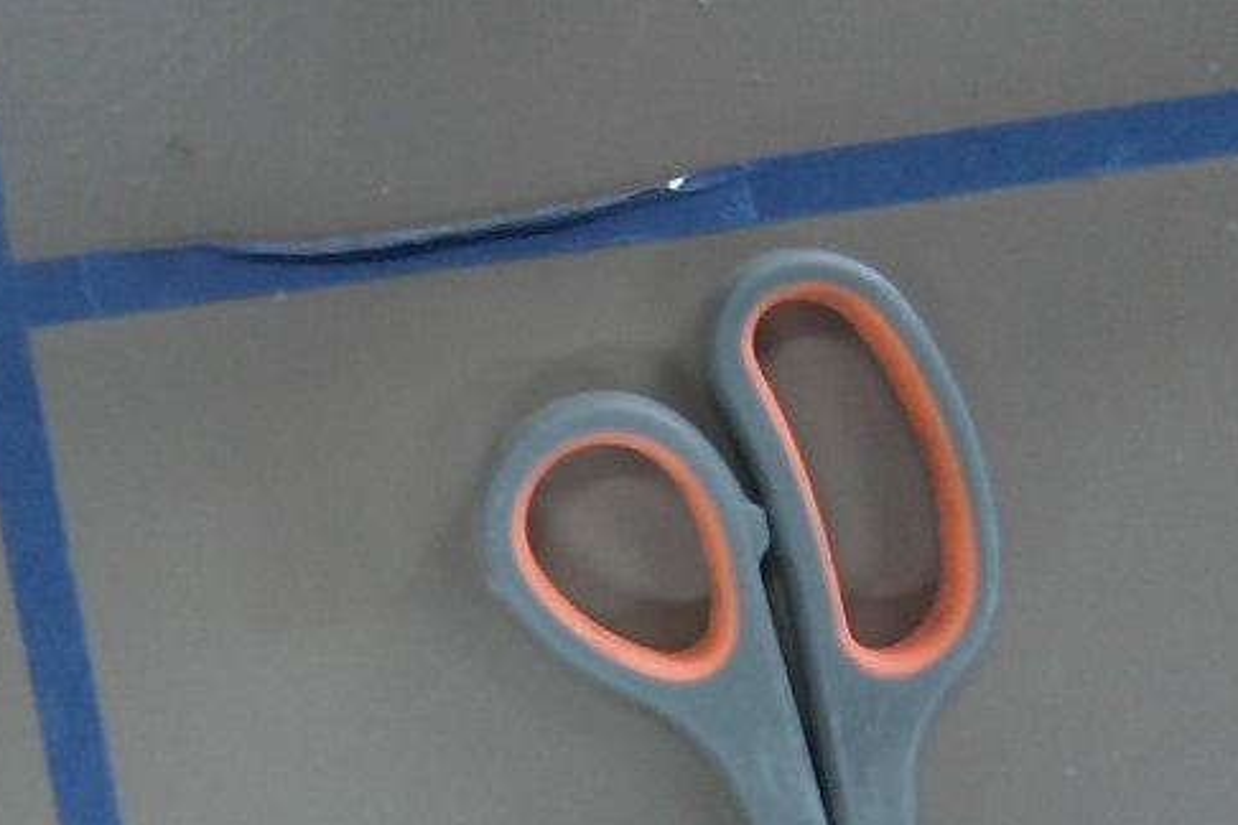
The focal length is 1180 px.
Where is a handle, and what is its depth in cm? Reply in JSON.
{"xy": [875, 693], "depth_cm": 18.9}
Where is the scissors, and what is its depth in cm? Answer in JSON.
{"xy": [811, 714], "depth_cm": 19.1}
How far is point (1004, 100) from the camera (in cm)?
18.5
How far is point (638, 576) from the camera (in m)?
0.192
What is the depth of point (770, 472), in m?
0.187
